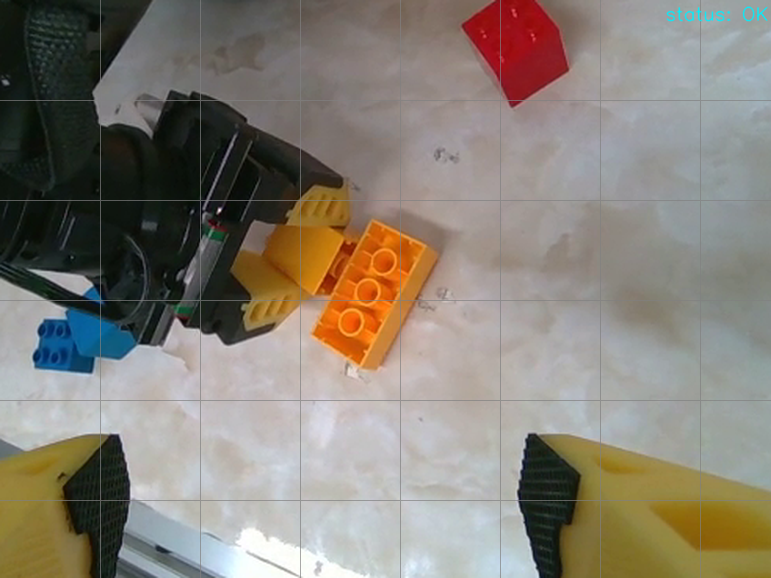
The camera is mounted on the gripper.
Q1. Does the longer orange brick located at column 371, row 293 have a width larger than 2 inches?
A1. No.

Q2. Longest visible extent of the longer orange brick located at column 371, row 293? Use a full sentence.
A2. Measured end to end, the longer orange brick located at column 371, row 293 is approximately 2.5 inches.

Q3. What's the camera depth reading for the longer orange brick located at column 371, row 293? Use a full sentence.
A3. The distance between the lens and the longer orange brick located at column 371, row 293 is 11.7 inches.

